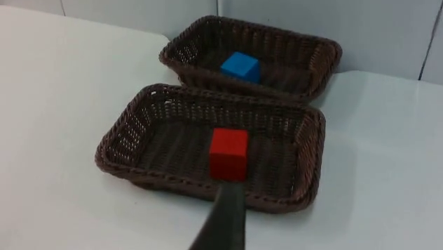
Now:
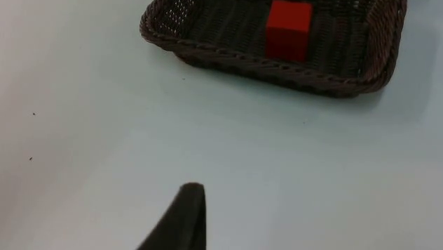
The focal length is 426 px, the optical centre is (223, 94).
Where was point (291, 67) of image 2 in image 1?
[231, 190]
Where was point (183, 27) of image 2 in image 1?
[135, 152]
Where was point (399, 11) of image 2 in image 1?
[319, 136]
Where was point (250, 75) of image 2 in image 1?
[197, 196]
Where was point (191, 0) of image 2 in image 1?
[143, 127]
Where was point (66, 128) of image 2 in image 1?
out of view
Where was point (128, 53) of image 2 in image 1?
[84, 179]
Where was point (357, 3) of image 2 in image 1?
[286, 126]
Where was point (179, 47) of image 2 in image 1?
[132, 175]
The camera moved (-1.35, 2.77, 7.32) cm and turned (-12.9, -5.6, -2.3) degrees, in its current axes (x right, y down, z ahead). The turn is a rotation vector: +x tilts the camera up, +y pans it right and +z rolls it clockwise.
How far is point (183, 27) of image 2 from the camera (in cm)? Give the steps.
Match in image 1: (135, 152)
Lens distortion: small
With the camera's turn undone = (135, 152) rotated by (12.9, 5.6, 2.3) degrees = (178, 53)
Disparity in y = 53 − 27 = 26 px
Pixels from centre = 53 − 94 = -41 px
Depth = (focal length × move down − pixels from centre × move ahead) ÷ disparity = (426 × 2.77 − (-41) × 7.32) ÷ 26 = (1180.02 − (-300.12)) ÷ 26 = 1480.14 ÷ 26 = 56.9 cm
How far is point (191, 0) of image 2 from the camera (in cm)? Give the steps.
Match in image 1: (143, 127)
Lens distortion: small
With the camera's turn undone = (143, 127) rotated by (12.9, 5.6, 2.3) degrees = (186, 28)
Disparity in y = 28 − 0 = 28 px
Pixels from centre = 28 − 94 = -66 px
Depth = (focal length × move down − pixels from centre × move ahead) ÷ disparity = (426 × 2.77 − (-66) × 7.32) ÷ 28 = (1180.02 − (-483.12)) ÷ 28 = 1663.14 ÷ 28 = 59.4 cm
